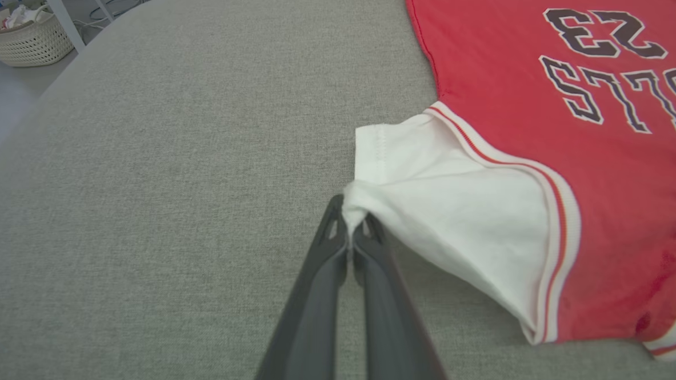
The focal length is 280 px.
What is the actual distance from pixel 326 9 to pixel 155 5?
0.243m

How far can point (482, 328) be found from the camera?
13.7 centimetres

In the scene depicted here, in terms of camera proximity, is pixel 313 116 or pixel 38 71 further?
pixel 38 71

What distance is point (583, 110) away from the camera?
0.187 metres

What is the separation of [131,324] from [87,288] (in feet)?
0.121

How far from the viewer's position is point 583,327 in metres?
0.129

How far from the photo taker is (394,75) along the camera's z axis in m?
0.217

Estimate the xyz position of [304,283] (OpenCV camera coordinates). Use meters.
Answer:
(-0.008, 0.023, 0.069)

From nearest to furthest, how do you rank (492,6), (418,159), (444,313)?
(444,313), (418,159), (492,6)

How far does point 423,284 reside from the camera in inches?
5.77

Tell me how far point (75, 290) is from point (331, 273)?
0.561 feet

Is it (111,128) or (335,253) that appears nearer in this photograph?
(335,253)

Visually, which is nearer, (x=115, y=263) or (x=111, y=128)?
(x=115, y=263)

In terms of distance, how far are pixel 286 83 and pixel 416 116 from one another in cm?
10.7

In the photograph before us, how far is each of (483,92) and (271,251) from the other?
0.605ft

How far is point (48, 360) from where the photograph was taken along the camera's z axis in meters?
0.140

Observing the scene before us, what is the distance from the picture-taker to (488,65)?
216 mm

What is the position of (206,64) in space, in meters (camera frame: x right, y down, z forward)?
(-0.118, -0.113, 0.244)

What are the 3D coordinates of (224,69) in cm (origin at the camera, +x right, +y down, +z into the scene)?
(-9.8, -10.4, 23.7)

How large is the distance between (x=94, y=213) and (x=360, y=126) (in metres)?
0.182

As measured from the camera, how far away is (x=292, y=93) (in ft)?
0.701

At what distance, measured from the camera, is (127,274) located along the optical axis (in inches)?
6.07

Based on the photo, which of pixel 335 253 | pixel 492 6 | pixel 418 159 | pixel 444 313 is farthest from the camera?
pixel 492 6
